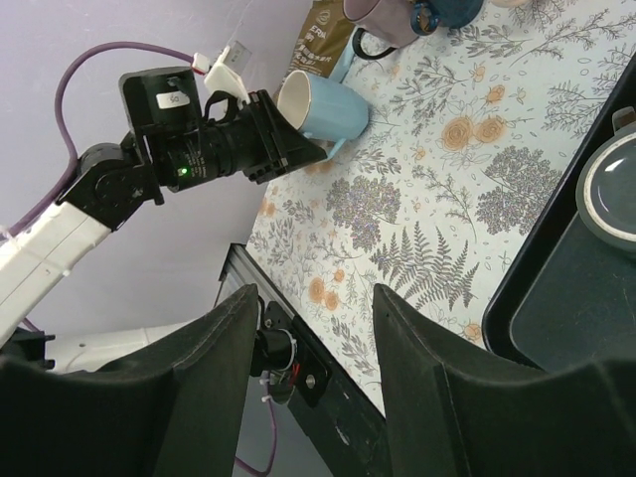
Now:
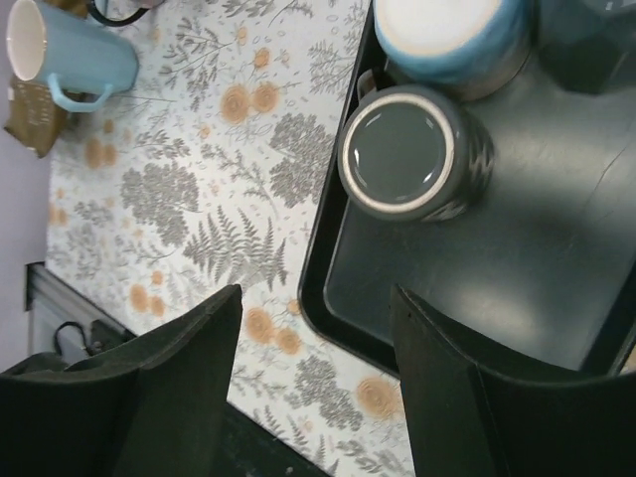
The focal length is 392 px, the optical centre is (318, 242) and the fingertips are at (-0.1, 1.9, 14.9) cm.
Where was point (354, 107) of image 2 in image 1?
[606, 138]
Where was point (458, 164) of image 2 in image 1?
out of view
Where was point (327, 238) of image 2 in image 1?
[529, 269]
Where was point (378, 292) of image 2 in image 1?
[575, 338]
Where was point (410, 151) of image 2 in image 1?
out of view
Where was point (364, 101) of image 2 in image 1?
[622, 132]
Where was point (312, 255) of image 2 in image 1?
[509, 282]
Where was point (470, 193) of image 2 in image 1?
out of view
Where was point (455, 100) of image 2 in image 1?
out of view
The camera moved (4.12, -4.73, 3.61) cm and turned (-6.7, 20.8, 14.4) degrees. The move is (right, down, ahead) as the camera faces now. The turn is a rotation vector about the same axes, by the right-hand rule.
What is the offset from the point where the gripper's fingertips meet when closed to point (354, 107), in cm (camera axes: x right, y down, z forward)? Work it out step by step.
Match in image 1: (606, 138)
Lens distortion: too large to triangulate
Depth by eye ≈ 32.0 cm
Right of the camera = (x - centre x) * depth / focal length = (354 - 318) * 32.0 / 392 = 2.9 cm
Down from the camera = (y - centre y) * depth / focal length = (107 - 242) * 32.0 / 392 = -11.0 cm
From the fingertips = (right, down, depth) - fingertips = (2.9, -11.0, 32.0) - (-0.1, 1.9, 14.9) = (3.0, -12.9, 17.1) cm
Between the fingers? no
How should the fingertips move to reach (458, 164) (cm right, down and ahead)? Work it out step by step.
Match in image 1: out of view, so can't triangulate
Depth by eye ≈ 21.8 cm
Right of the camera = (x - centre x) * depth / focal length = (458 - 318) * 21.8 / 392 = 7.8 cm
Down from the camera = (y - centre y) * depth / focal length = (164 - 242) * 21.8 / 392 = -4.3 cm
From the fingertips = (right, down, depth) - fingertips = (7.8, -4.3, 21.8) - (-0.1, 1.9, 14.9) = (7.9, -6.2, 6.9) cm
Between the fingers? no
